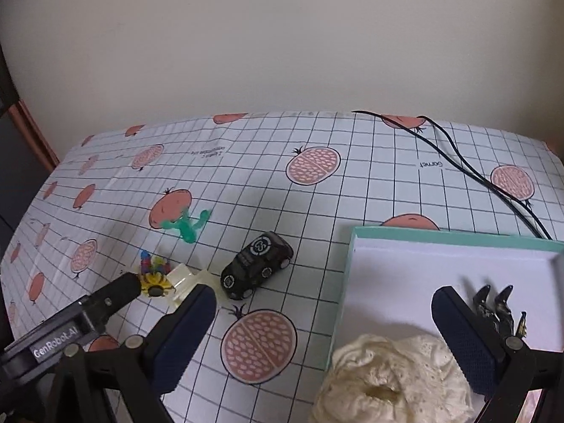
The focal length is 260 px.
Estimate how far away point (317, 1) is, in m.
0.29
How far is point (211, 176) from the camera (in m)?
0.33
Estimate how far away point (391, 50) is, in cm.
32.4
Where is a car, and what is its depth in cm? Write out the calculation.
Location: (268, 253)
Endpoints: (242, 249), (266, 280)
Span in the image = √((266 - 242)² + (280 - 249)²) = 39 px
Actual span ≈ 3.5 cm
Depth = focal length × actual span / span in the image = 260 × 3.5 / 39 = 23.3 cm
